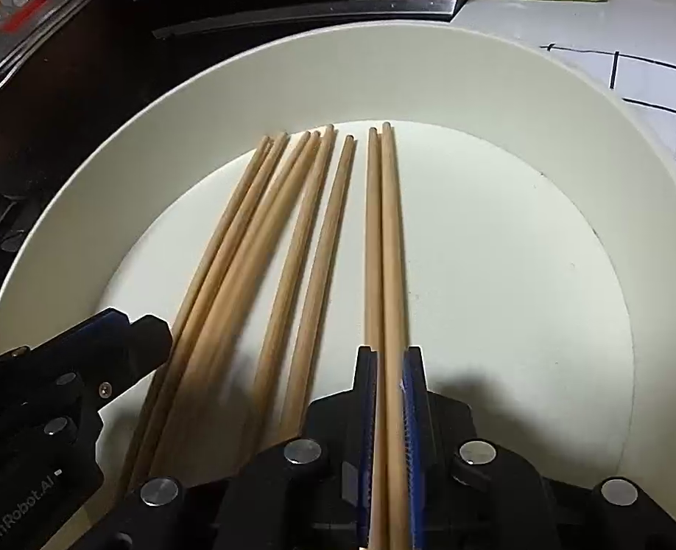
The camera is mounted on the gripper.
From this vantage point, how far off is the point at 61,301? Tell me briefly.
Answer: Depth: 21.8 cm.
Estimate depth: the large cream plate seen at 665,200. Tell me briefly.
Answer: The camera is 10.7 cm from the large cream plate seen at 665,200.
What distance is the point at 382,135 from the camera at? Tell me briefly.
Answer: About 23.0 cm from the camera.
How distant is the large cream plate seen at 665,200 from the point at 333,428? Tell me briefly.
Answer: I'd say 11.3 cm.
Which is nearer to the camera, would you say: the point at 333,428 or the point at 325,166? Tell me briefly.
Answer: It looks like the point at 333,428 is nearer.
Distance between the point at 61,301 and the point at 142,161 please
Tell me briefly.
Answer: Looks like 9.2 cm.
